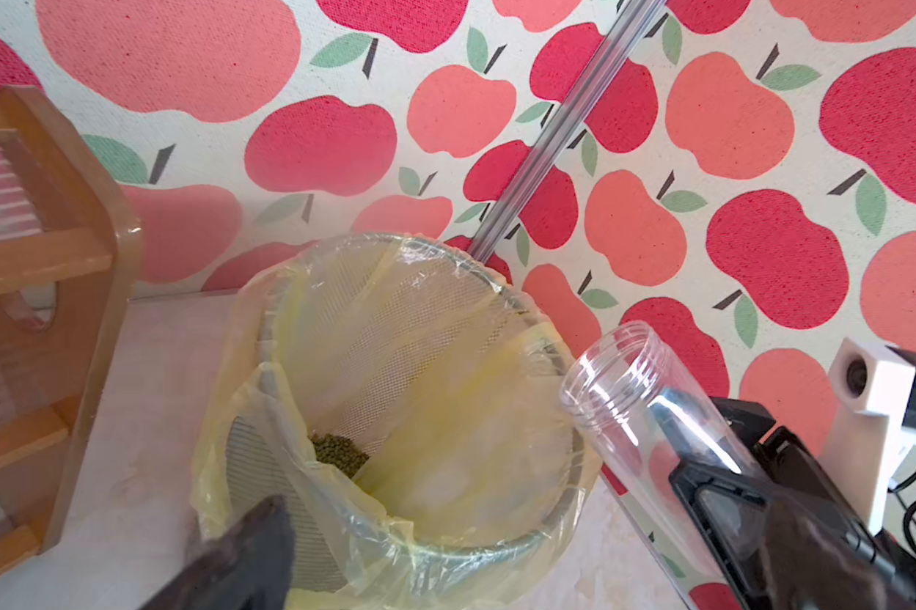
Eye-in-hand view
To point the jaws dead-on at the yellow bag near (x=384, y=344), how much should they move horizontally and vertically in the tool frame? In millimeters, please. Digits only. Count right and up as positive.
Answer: (-132, -195)
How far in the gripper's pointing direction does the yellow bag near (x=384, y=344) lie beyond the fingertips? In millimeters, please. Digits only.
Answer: 299
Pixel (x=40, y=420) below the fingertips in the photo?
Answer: no
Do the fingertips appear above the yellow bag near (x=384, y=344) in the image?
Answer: no
